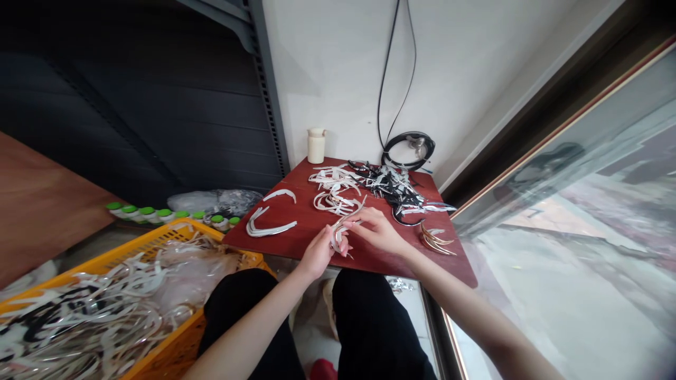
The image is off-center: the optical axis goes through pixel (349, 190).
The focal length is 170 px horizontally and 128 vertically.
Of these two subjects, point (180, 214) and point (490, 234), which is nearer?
point (180, 214)

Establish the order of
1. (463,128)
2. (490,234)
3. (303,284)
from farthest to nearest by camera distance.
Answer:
(490,234) > (463,128) > (303,284)

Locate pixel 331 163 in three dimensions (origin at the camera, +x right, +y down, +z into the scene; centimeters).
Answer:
(-8.1, -15.5, 73.4)

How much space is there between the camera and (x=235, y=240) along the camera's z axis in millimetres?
383

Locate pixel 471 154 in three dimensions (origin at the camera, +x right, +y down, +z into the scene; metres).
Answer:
(0.449, -0.177, 0.613)

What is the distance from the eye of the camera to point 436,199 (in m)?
0.618

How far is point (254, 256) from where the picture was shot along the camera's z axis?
1.876ft

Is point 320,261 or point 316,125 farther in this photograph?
point 316,125

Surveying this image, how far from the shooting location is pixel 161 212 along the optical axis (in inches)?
29.86

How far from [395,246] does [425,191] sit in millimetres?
436

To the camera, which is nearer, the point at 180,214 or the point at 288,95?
the point at 288,95

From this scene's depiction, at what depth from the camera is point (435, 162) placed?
2.413 feet

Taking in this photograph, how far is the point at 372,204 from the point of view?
0.536 m

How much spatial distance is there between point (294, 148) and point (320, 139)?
7.77 inches

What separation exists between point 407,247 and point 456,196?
0.611 metres

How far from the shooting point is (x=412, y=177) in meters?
0.744

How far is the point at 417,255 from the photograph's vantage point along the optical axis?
286 millimetres

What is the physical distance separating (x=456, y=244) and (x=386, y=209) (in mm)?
219

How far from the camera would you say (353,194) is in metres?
0.567

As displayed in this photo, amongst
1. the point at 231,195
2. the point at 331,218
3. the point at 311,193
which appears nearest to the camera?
the point at 331,218

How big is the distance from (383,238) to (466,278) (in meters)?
0.260

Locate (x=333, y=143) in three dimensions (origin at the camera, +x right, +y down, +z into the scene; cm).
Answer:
(-7.0, -26.8, 71.0)

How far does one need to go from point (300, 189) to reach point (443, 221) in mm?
470
